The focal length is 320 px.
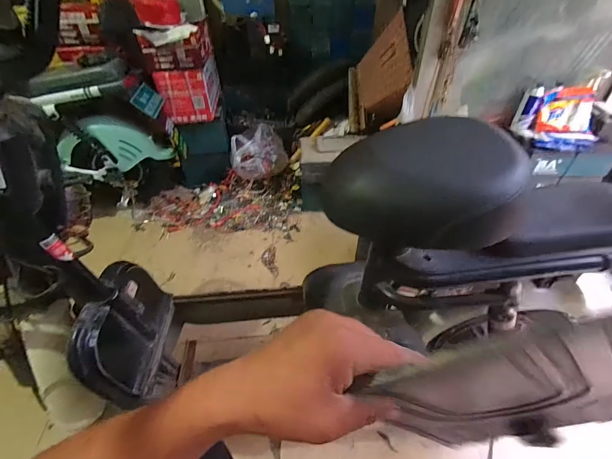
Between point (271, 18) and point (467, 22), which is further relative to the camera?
point (271, 18)

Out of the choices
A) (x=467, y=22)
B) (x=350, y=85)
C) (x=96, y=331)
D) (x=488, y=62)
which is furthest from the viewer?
(x=350, y=85)

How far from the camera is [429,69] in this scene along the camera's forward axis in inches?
41.63

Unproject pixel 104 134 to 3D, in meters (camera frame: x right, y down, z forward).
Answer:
(-0.751, -0.354, 1.191)

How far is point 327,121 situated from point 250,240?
70.3cm

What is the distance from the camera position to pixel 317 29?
1.576 metres

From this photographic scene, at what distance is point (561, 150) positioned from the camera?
106.0cm

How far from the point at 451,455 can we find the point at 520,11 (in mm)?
1278

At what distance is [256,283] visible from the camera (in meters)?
1.177

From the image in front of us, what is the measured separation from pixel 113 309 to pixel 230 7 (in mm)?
1427

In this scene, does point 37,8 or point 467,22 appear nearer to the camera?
point 37,8

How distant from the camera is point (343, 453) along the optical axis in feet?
2.547

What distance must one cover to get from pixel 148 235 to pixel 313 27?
4.108 feet

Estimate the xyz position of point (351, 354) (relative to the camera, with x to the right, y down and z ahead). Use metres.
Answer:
(0.032, 0.089, 0.227)

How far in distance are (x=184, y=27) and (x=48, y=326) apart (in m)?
1.066

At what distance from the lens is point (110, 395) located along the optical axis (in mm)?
567

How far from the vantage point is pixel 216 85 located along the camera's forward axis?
150.9cm

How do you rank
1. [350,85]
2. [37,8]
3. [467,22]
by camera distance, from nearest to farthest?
[37,8]
[467,22]
[350,85]

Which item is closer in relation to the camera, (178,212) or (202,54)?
(202,54)

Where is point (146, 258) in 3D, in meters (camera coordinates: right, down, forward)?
(-0.613, 0.110, 1.232)

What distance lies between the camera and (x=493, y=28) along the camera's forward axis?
3.373 ft

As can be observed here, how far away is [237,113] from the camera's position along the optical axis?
166.7cm

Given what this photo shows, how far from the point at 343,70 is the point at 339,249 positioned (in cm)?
82.7
